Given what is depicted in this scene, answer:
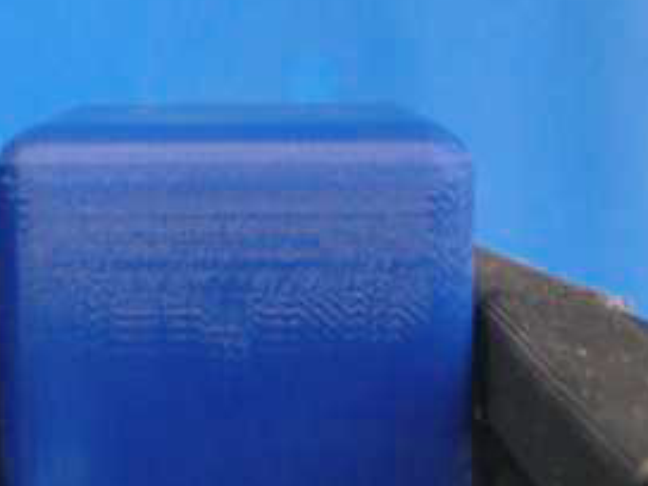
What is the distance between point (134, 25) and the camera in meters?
0.36

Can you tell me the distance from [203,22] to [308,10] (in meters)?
0.03

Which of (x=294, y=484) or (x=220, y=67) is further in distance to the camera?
(x=220, y=67)

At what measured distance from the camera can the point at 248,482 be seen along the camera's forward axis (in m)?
0.13

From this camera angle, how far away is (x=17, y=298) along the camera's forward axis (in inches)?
5.12

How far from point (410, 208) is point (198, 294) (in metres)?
0.02

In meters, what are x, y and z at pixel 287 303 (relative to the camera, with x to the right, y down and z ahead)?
(-0.003, 0.005, 0.132)

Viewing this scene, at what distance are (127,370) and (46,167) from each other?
1.9 cm

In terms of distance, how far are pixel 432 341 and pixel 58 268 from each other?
0.108 ft

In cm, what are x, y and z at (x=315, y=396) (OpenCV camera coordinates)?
(-0.1, 1.3, 13.3)

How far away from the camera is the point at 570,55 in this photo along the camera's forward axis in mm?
372

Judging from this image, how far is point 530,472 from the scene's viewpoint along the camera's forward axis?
0.13 meters

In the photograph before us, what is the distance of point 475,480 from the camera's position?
148 mm

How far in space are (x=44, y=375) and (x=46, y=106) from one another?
239mm

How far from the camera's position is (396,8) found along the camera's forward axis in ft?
1.21

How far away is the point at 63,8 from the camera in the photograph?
1.185ft

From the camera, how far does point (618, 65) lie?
37.3cm

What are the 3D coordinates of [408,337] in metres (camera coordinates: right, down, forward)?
(0.007, 0.008, 0.133)

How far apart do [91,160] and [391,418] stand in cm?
3.4

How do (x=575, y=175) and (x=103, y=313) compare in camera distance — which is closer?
(x=103, y=313)

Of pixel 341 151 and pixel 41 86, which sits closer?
pixel 341 151
